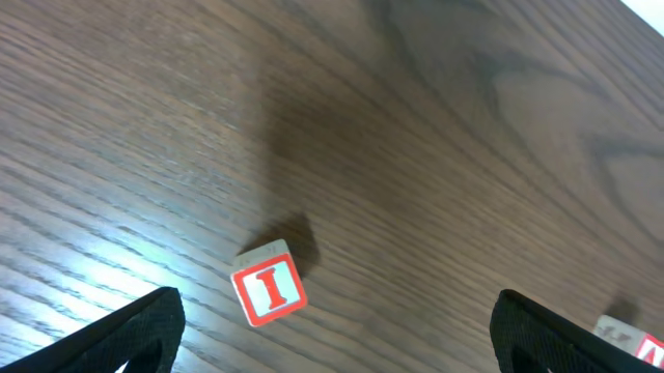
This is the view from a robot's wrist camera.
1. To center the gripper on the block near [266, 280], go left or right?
Left
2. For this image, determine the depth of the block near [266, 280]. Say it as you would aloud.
Sixteen centimetres
